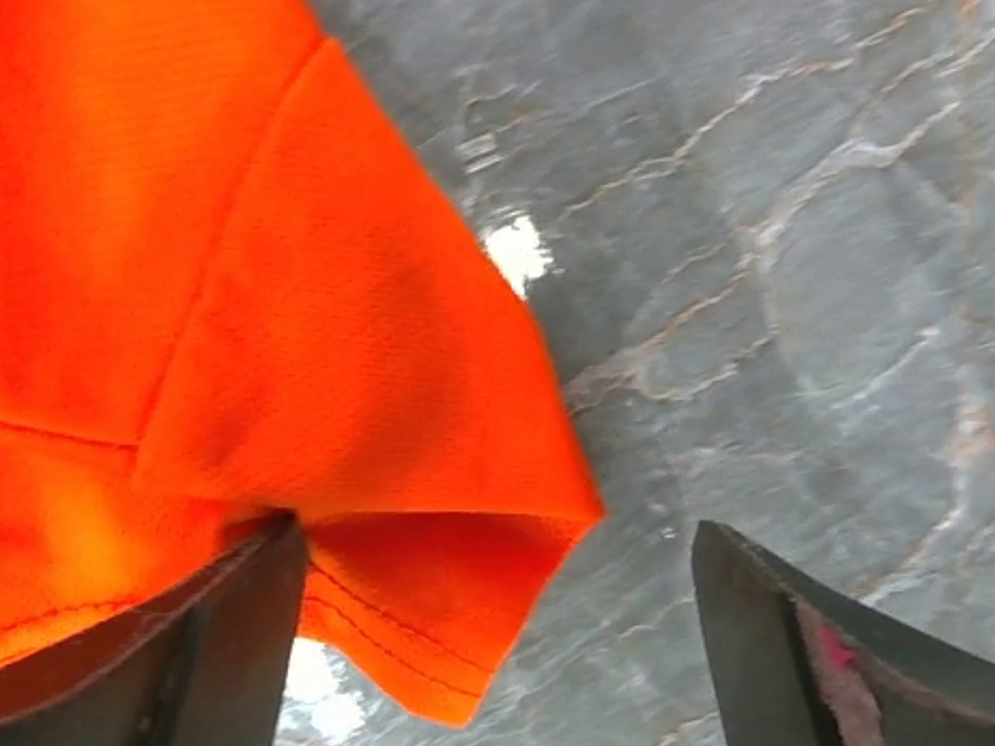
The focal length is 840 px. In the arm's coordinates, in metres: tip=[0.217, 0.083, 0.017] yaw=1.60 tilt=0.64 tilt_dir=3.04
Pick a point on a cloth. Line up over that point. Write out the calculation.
Cloth: at (155, 293)
Where the gripper would land: (495, 538)
Gap right in the image: about -0.055 m
Gap up in the image: about 0.045 m
Image right, in the arm's axes = (cos(yaw), sin(yaw)) = (cos(1.60), sin(1.60)) = (-0.029, 1.000)
Image up, in the arm's axes = (-sin(yaw), cos(yaw)) = (-1.000, -0.029)
Move = gap right * image right + gap up * image up = -0.055 * (-0.029, 1.000) + 0.045 * (-1.000, -0.029) = (-0.043, -0.056) m
Goal = tip + move = (0.217, 0.083) + (-0.043, -0.056) = (0.174, 0.027) m
Distance to move = sqrt((-0.043)^2 + (-0.056)^2) = 0.071 m
Already lined up (within 0.02 m)? 0.071 >= 0.02, so no
